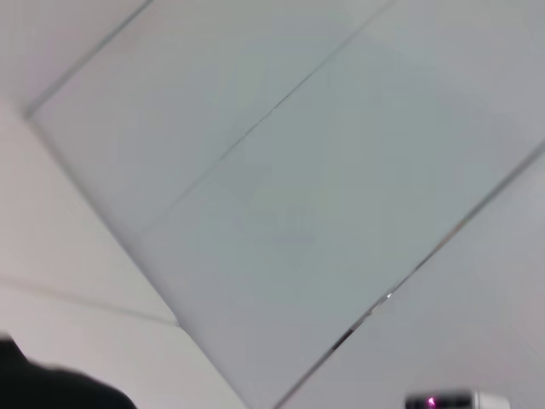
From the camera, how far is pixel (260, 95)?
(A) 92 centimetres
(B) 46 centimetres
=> A
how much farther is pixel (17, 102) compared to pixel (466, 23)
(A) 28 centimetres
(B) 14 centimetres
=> B
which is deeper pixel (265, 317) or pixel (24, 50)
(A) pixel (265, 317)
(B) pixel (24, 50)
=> B
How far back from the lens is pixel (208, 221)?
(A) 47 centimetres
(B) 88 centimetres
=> B
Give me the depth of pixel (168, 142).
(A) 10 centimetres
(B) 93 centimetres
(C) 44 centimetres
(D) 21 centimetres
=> B
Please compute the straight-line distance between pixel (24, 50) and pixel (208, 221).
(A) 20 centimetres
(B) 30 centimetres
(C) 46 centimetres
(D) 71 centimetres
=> C
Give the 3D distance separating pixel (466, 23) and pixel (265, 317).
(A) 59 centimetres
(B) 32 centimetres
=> A
